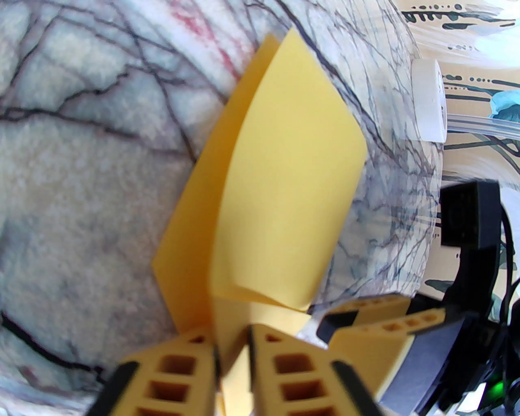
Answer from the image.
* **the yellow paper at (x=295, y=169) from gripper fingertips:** 2.7 inches
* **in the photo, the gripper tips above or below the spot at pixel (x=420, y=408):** above
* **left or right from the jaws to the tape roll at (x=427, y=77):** right
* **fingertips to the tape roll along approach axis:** 8.1 inches
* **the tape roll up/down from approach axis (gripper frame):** up by 4.2 inches
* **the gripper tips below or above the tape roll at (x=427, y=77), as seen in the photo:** below
